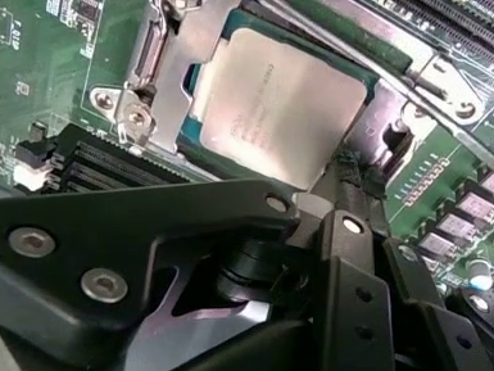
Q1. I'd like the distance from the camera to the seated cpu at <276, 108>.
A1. approx. 14 cm

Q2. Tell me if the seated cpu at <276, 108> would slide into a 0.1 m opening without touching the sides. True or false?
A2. true

